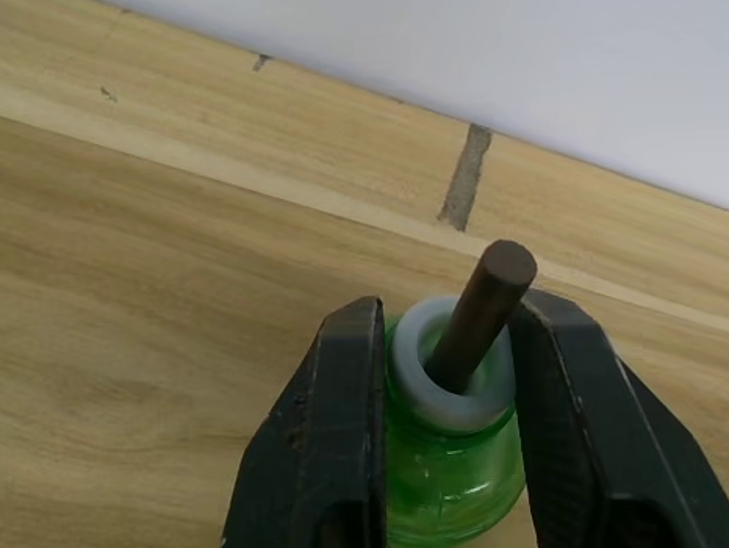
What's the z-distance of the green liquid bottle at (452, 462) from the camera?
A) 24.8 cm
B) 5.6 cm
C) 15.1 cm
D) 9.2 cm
D)
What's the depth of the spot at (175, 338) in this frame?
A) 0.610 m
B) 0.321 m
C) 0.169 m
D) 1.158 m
C)
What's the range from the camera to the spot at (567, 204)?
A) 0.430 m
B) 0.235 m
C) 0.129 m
B)
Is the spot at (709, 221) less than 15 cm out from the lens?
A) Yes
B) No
B)
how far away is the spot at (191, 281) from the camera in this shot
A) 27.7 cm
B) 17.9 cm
B)
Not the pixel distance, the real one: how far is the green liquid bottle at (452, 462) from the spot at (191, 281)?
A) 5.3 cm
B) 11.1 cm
B)
